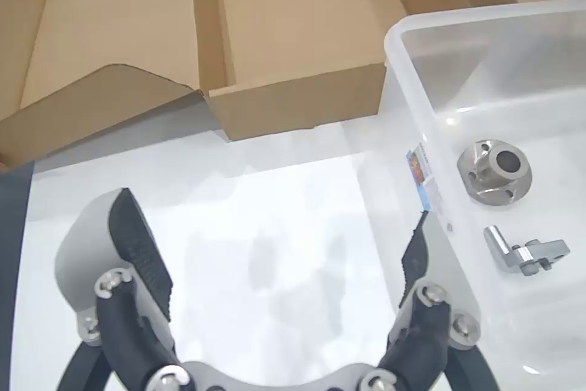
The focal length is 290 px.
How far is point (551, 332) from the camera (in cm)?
19.1
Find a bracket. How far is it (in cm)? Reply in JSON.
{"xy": [525, 255], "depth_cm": 19.5}
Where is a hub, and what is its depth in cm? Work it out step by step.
Position in the image: (495, 172)
Edges: (483, 140), (508, 204)
Apparent size = √((508 - 483)² + (204 - 140)²) = 69 px
True size ≈ 5.5 cm
Depth = focal length · true size / apparent size = 290 · 5.5 / 69 = 23.1 cm
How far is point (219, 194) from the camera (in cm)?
25.4
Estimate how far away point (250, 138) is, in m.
0.268
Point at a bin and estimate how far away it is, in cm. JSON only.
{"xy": [406, 59], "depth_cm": 16.8}
